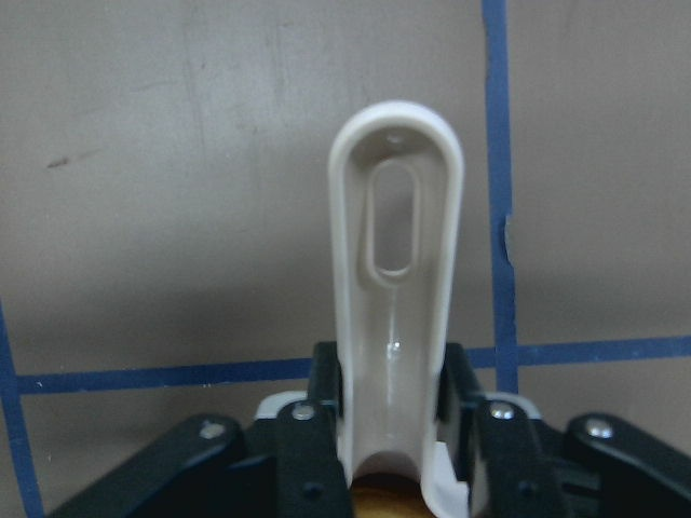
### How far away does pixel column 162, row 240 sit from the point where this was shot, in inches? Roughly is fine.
About 9 in

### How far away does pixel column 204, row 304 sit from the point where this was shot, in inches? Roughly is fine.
About 9 in

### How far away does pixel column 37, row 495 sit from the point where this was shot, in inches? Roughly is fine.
About 10 in

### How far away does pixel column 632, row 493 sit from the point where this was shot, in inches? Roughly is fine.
About 4 in

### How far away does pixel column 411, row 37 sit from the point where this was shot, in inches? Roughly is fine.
About 8 in

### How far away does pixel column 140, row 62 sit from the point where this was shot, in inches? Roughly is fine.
About 9 in

